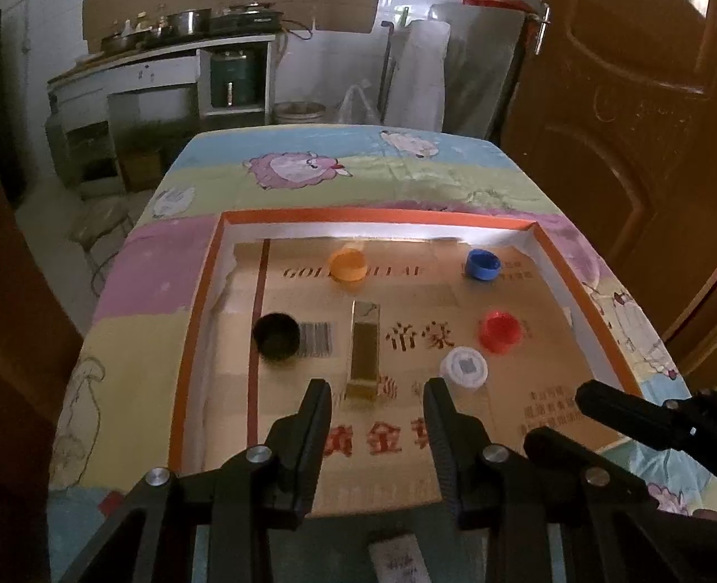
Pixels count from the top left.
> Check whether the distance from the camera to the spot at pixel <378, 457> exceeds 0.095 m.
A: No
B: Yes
B
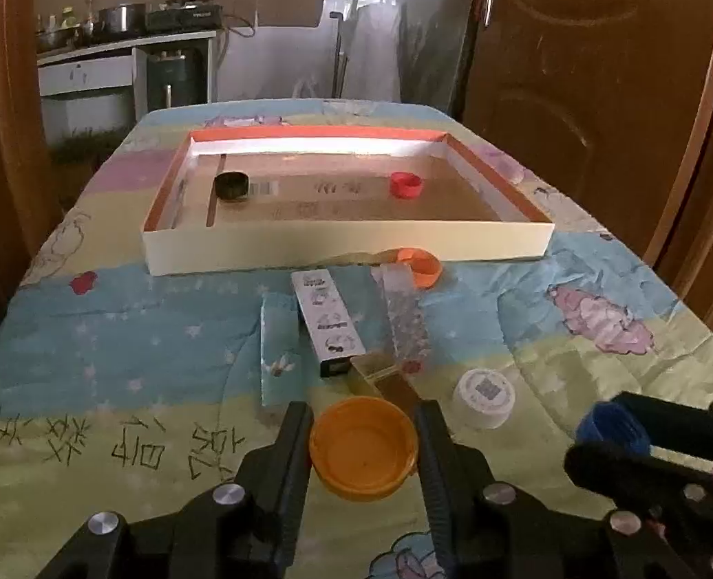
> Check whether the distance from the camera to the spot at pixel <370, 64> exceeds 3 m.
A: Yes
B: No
B
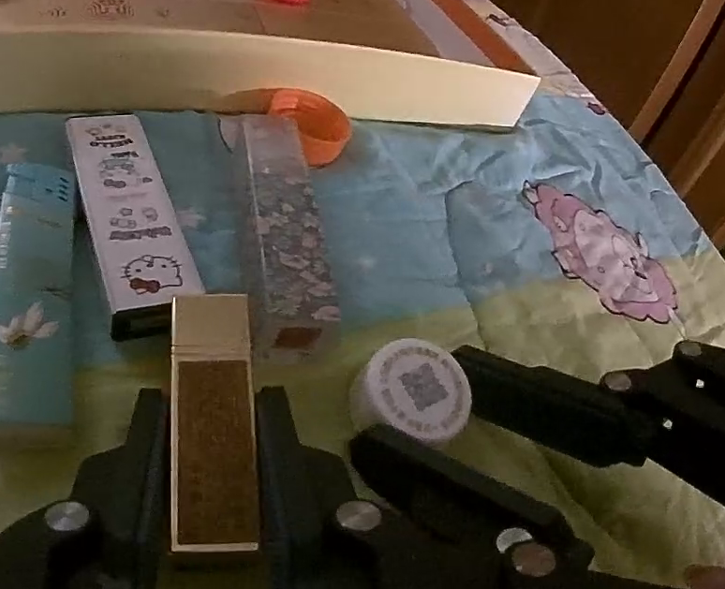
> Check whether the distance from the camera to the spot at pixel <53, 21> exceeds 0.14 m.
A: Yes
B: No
A
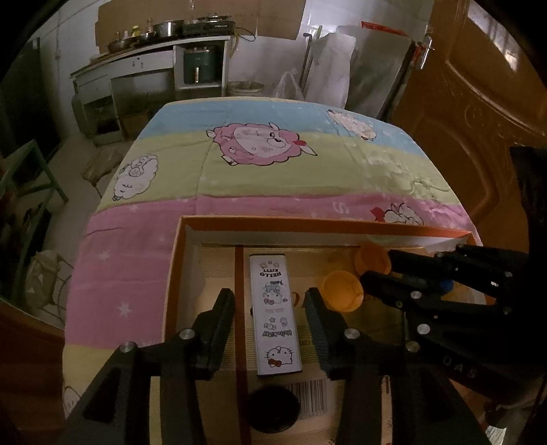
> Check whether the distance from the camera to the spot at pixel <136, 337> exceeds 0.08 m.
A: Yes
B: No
A
